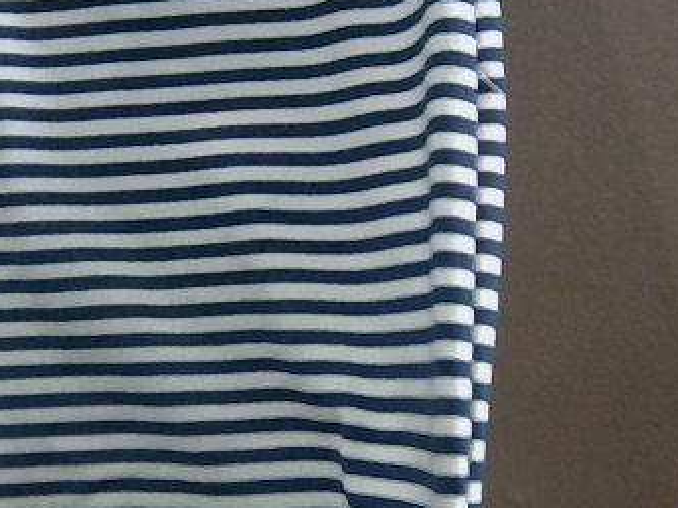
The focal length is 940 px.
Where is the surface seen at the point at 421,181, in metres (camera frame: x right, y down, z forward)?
(0.017, -0.015, 0.191)

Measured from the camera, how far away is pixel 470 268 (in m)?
0.18

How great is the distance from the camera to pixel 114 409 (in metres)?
0.20

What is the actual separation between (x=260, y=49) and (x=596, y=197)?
0.262 ft

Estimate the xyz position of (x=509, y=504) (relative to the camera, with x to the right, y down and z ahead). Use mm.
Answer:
(35, 52, 193)

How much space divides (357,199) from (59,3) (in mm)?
82

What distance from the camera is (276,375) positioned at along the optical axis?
19.2 centimetres

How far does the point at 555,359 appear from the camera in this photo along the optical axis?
0.633ft

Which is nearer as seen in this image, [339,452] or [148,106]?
[339,452]

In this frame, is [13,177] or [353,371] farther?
[13,177]

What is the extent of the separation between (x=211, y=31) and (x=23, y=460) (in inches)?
3.95

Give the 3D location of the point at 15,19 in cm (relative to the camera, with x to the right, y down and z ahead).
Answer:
(-7.3, -5.3, 21.3)

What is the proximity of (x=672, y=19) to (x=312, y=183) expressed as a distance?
0.08 metres

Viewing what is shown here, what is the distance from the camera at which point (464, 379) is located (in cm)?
17.6

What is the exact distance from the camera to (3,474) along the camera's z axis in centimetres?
20.1

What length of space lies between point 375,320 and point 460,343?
19mm

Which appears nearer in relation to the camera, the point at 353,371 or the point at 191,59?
the point at 353,371

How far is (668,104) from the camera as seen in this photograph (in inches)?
7.55

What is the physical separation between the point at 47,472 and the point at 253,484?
44 millimetres

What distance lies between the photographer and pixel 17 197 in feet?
0.68

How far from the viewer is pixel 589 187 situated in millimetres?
194
